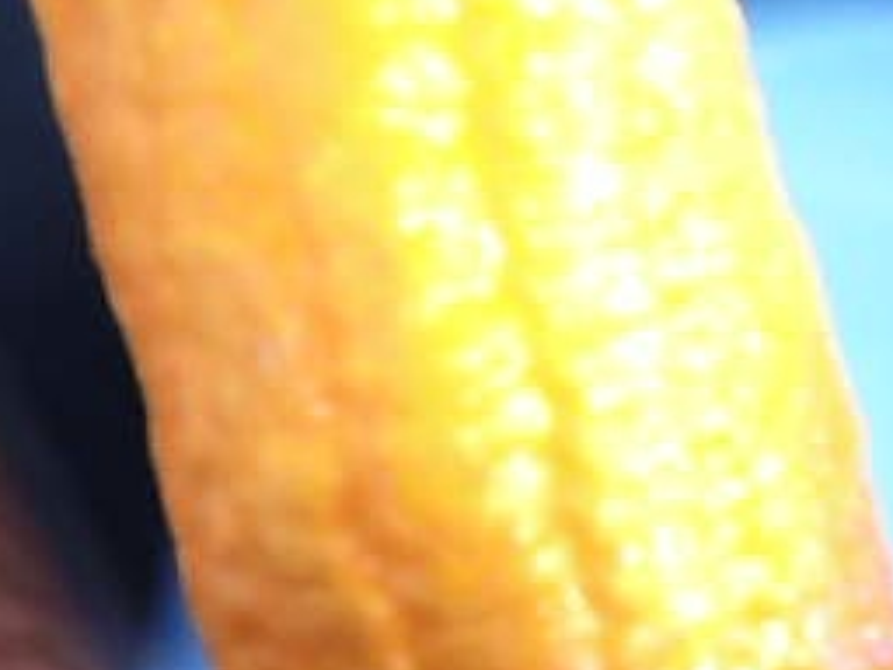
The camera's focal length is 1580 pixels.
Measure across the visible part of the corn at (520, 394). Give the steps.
Actual span ≈ 4.1 cm
Opposite edges: (165, 491), (825, 312)
Span in pixels = √((825 - 165)² + (491 - 312)²) = 684 px
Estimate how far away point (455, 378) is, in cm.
8.4
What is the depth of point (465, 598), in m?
0.084
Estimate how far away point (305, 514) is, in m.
0.085
